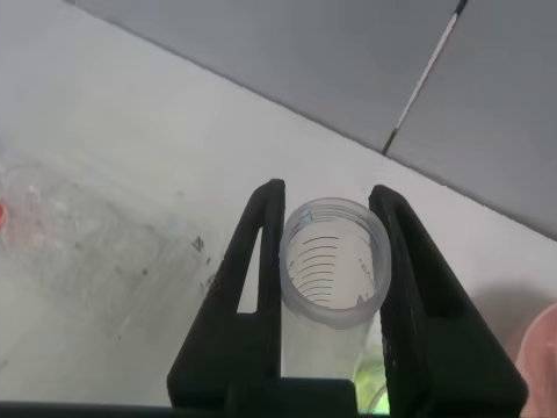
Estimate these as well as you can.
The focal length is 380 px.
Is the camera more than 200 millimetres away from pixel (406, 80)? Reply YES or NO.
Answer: YES
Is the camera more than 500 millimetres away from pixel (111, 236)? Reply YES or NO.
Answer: NO
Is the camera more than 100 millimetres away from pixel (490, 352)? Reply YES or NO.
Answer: NO
